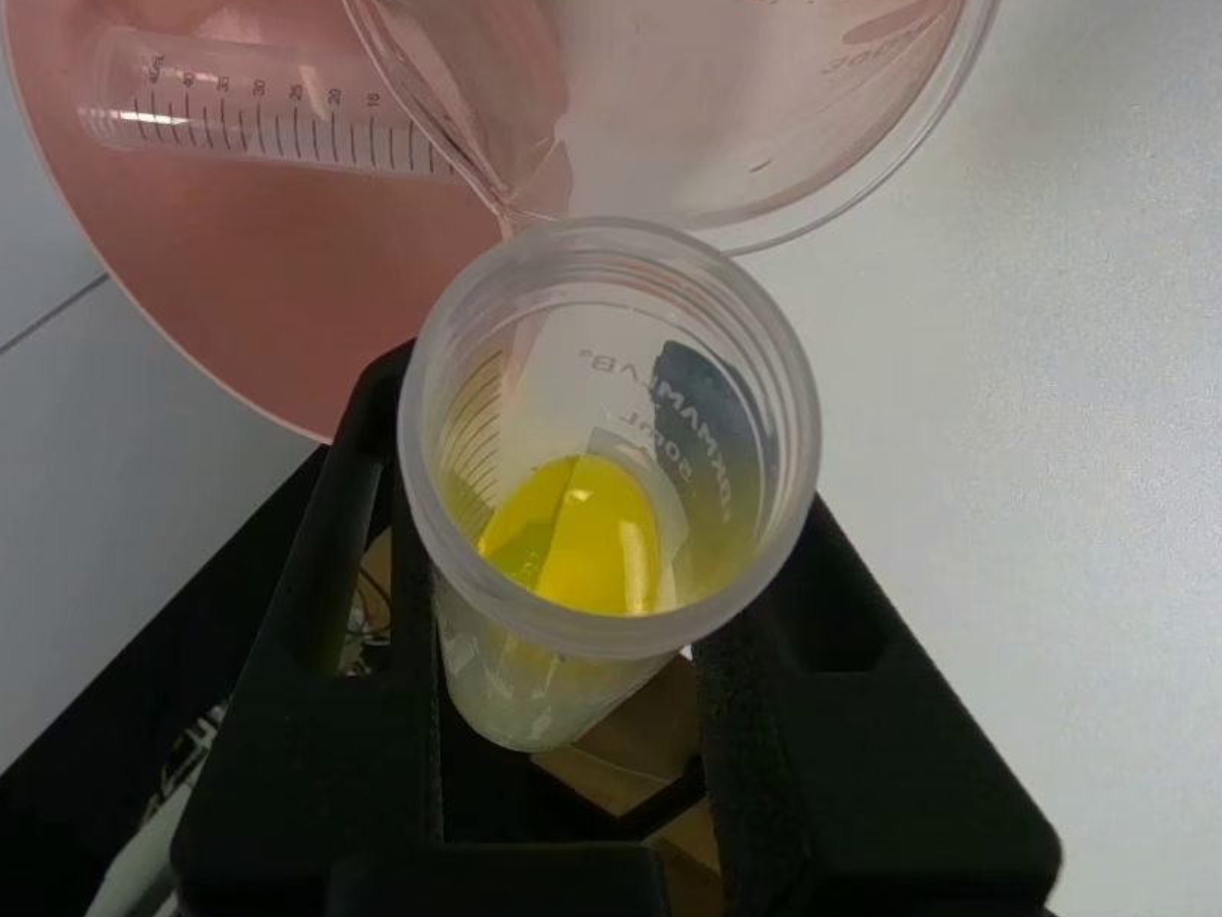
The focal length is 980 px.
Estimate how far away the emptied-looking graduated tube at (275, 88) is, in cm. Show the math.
Real size ≈ 2.7 cm
Edges: (268, 160), (280, 48)
Size in pixels = √((280 − 268)² + (160 − 48)²) = 113 px
Distance = focal length × real size ÷ size in pixels = 980 × 2.7 ÷ 113 = 23.4 cm
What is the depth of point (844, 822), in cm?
6.7
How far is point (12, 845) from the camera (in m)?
0.705
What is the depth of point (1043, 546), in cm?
25.6
